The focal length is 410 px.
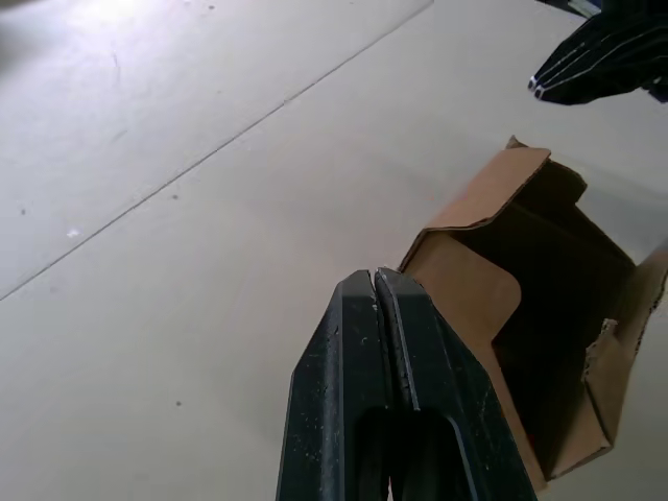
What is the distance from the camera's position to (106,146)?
0.867ft

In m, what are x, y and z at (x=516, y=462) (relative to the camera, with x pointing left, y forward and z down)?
(-0.024, 0.054, 0.028)

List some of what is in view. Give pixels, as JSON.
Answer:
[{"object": "box", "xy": [543, 314]}]

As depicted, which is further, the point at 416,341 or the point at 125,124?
the point at 125,124

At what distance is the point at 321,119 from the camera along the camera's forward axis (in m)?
0.304

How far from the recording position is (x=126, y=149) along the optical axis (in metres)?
0.265

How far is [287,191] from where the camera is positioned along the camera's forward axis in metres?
0.258

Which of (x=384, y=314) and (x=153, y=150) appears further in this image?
(x=153, y=150)

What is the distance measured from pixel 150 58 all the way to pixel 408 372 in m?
0.351

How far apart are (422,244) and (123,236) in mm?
174

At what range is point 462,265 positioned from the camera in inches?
4.47

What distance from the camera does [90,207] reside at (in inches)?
9.25

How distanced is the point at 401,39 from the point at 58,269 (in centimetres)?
34.7

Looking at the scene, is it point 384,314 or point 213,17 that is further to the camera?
point 213,17

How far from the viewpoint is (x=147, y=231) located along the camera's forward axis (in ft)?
0.753

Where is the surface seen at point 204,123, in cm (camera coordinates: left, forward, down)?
(9.0, 28.7, -8.7)

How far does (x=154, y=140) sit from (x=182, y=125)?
2.2 cm

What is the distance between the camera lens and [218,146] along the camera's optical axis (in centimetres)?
27.5
